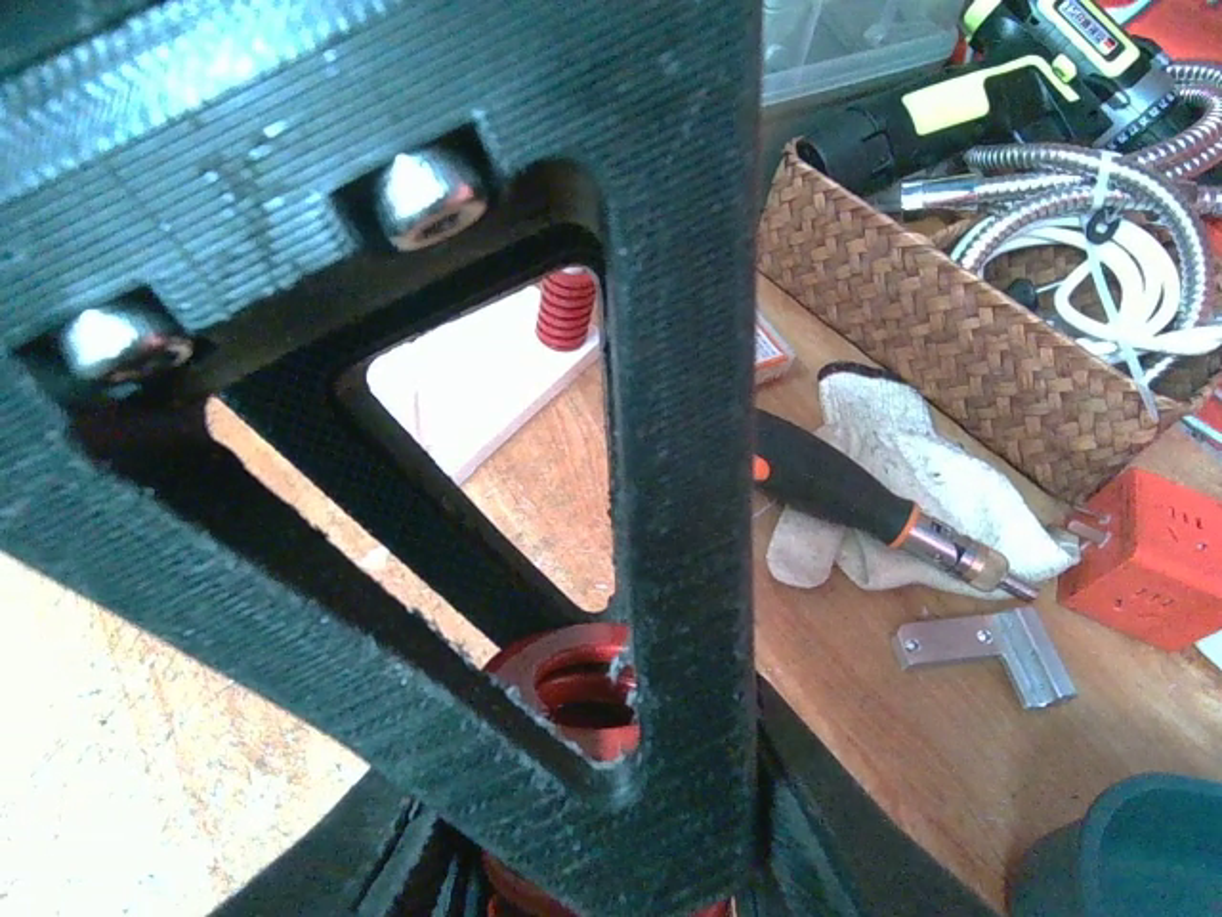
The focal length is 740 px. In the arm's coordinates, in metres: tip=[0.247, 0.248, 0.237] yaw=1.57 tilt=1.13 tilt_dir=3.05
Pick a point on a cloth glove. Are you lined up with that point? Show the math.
Cloth glove: at (875, 419)
Spot straight below the gripper: (611, 710)
Gap right in the image ≈ 0.190 m
Gap up in the image ≈ 0.250 m
Image right, in the arm's axes = (cos(yaw), sin(yaw)) = (cos(1.57), sin(1.57)) = (0.001, 1.000)
Image up, in the arm's axes = (-sin(yaw), cos(yaw)) = (-1.000, 0.001)
Move = gap right × image right + gap up × image up = 0.190 × (0.001, 1.000) + 0.250 × (-1.000, 0.001) = (-0.250, 0.190) m
Goal = tip + move = (0.247, 0.248) + (-0.250, 0.190) = (-0.003, 0.438) m
Length of the move = √((-0.250)² + 0.190²) = 0.314 m
Lined up (within 0.02 m)? 0.314 ≥ 0.02, so no
